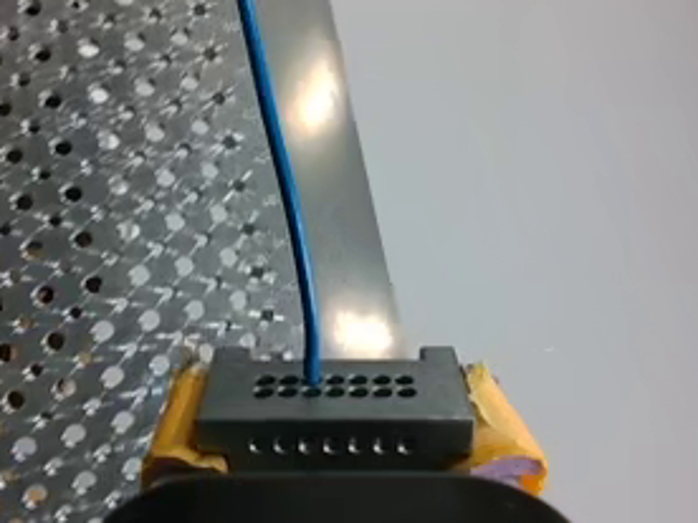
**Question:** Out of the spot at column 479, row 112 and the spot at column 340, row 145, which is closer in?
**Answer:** The spot at column 340, row 145.

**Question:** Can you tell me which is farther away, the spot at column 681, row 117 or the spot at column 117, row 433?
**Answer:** The spot at column 681, row 117.

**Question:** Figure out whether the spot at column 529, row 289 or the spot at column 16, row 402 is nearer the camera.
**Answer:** The spot at column 16, row 402.

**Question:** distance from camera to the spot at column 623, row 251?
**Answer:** 109.4 centimeters.

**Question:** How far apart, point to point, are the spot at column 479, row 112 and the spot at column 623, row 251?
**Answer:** 29.1 centimeters.

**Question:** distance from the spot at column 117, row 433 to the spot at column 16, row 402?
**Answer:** 4.3 centimeters.

